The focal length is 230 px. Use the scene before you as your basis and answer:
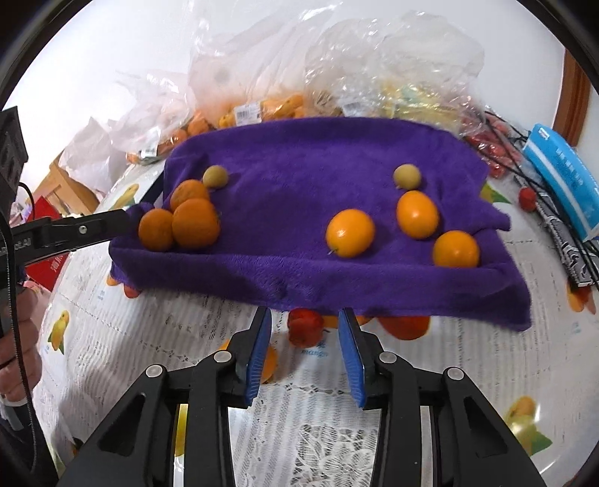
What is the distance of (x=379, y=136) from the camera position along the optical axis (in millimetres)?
230

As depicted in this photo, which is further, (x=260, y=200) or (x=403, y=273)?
(x=260, y=200)

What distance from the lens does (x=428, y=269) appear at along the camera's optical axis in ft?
0.37

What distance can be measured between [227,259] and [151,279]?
9.4 centimetres

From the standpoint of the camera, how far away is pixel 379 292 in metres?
0.12

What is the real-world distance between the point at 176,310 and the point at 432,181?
25.9 cm

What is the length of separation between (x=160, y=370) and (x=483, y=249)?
188mm

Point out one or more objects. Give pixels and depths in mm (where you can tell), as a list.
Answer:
- blue box (565,176)
- small red fruit (305,327): 125 mm

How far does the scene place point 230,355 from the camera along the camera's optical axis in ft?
0.26

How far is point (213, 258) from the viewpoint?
13.8cm

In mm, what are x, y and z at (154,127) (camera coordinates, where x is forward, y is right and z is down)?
(276, -246, -210)

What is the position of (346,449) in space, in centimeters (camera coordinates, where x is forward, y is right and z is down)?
(9.5, 2.4, 11.1)

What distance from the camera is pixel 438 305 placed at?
124 millimetres

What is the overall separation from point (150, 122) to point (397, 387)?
1.421 ft

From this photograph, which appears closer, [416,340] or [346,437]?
[346,437]

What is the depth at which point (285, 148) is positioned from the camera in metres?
0.26

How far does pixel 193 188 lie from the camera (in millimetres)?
195

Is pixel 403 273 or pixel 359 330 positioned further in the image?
pixel 403 273
